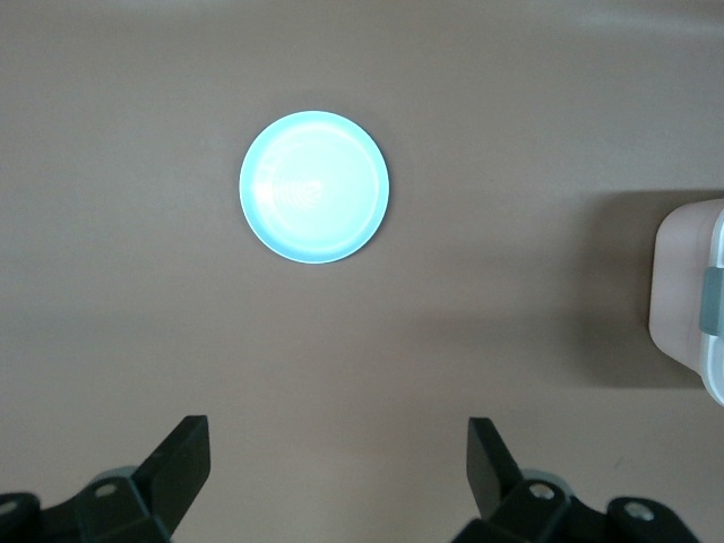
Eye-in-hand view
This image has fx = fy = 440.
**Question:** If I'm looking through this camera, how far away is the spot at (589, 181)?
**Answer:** 54.7 cm.

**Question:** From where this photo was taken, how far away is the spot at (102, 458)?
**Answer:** 61.1 cm.

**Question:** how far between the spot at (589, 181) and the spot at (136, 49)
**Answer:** 59.0 cm.

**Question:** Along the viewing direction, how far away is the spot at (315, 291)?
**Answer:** 57.3 cm.

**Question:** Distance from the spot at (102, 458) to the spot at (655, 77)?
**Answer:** 88.3 cm.

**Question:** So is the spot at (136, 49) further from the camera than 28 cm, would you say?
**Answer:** Yes.

